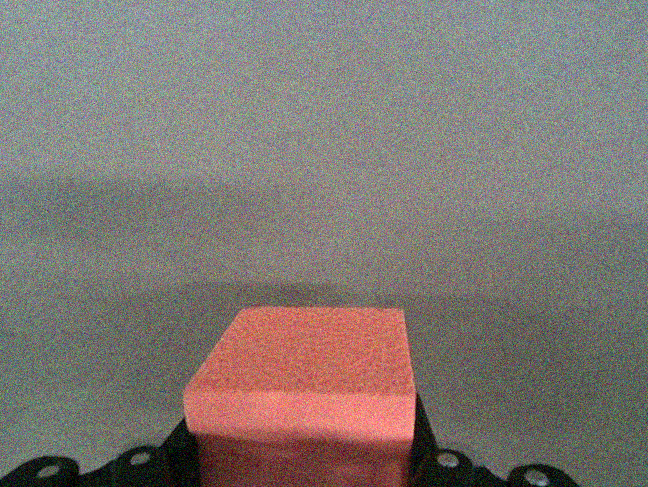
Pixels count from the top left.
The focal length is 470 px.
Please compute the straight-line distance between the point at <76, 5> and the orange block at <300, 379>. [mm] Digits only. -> 192
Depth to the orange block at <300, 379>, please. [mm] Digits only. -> 122
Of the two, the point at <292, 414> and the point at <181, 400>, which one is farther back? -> point at <181, 400>
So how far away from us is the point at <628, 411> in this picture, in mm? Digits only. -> 247
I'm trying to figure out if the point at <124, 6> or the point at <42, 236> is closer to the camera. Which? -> point at <124, 6>
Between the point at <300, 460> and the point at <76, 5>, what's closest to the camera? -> point at <300, 460>
